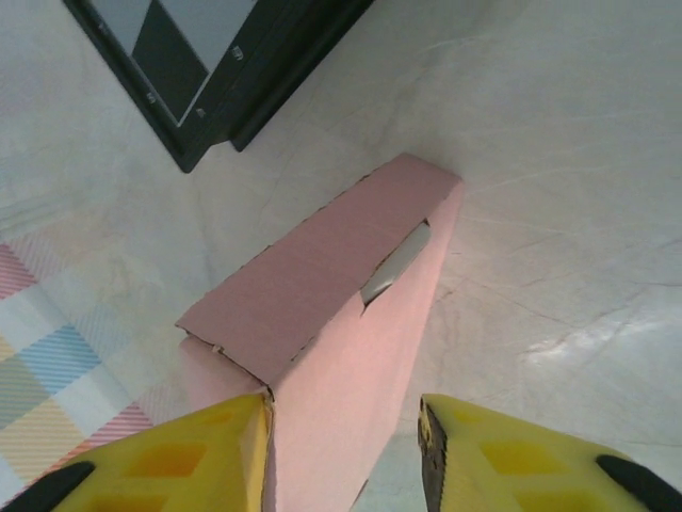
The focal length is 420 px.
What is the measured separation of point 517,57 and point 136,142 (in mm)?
269

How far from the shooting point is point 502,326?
20.4 centimetres

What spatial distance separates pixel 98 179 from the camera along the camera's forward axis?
1.231 ft

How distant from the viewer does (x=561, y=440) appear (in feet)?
0.226

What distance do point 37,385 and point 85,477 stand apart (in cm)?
75.6

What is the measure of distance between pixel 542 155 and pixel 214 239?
0.230 meters

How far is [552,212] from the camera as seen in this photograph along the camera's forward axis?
16.5 centimetres

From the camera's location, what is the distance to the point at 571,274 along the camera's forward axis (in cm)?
17.2

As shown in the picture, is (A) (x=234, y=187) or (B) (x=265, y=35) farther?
(A) (x=234, y=187)

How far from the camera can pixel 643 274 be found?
0.157m

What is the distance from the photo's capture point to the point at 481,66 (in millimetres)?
155

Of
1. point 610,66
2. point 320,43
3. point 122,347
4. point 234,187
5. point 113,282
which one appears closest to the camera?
point 610,66

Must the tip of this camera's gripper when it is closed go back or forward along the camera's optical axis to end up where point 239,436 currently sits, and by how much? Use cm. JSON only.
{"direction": "back", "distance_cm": 2.1}

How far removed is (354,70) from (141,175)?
217 mm

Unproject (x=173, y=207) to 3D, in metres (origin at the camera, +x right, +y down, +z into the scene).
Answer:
(-0.126, -0.039, 0.324)

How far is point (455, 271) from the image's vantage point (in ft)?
0.672

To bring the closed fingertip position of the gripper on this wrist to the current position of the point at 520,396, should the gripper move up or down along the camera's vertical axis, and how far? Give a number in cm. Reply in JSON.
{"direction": "down", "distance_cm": 3.7}

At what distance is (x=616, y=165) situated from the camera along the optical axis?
0.145 m

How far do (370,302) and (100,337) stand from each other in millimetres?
599

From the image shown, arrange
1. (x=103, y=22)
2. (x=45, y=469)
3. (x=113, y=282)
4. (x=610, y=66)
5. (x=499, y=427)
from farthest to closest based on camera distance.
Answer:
(x=45, y=469), (x=113, y=282), (x=103, y=22), (x=610, y=66), (x=499, y=427)

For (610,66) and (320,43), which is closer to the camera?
(610,66)

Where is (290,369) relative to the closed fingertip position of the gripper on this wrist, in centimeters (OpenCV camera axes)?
(-1.2, -0.8, 0.8)

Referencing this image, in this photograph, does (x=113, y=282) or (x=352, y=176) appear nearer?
(x=352, y=176)

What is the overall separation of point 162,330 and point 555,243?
40.7 cm

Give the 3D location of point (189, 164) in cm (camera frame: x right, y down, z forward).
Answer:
(-7.6, -4.8, 21.5)

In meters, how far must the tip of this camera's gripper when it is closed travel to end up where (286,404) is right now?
0.018

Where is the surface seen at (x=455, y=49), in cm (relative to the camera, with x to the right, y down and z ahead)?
(4.5, -7.9, 15.7)
